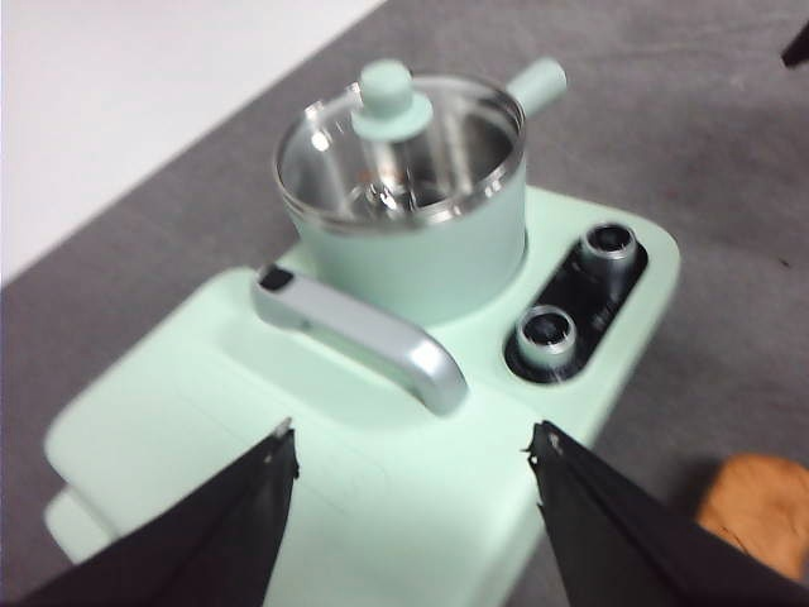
Looking at this frame, how far are the fingertips from the knob at pixel column 546, row 328? Measure in cm. Format: JSON
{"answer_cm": 21.9}
Under 50 cm from my fingertips to the lid? Format: JSON
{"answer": true}
